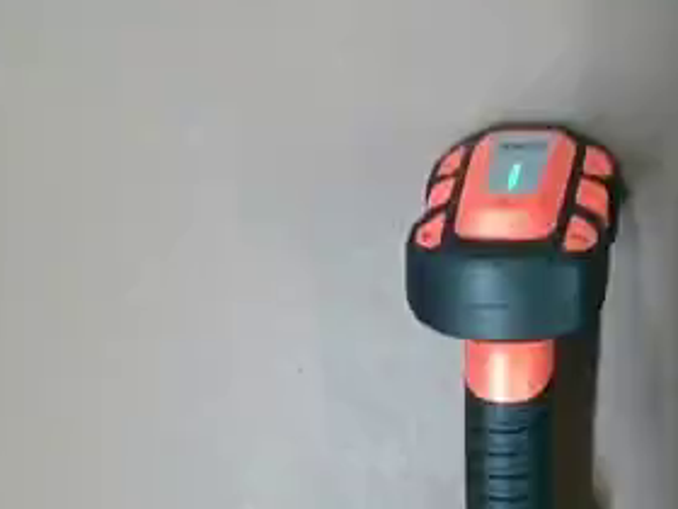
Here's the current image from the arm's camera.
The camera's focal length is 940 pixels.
Prompt: Under 10 cm from the camera, the orange-and-black barcode scanner at x=509, y=374? Reply YES or NO.
Response: NO.

Prompt: For this image, determine the depth of the surface at x=151, y=88. Reply in plain English.
Response: The camera is 42.3 cm from the surface at x=151, y=88.

Prompt: Where along the depth axis is the surface at x=449, y=90, counting from the camera? Reply in plain English.
Response: Looks like 38.6 cm.

